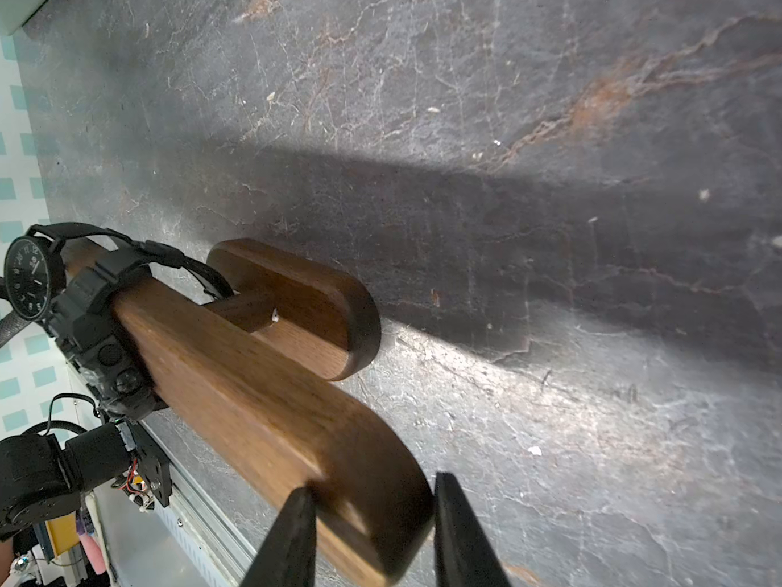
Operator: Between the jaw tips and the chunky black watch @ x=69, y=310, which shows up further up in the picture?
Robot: the chunky black watch @ x=69, y=310
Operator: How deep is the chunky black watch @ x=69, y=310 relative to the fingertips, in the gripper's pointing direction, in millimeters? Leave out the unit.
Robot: 73
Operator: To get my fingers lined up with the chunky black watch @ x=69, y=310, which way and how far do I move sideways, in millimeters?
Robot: left: 121
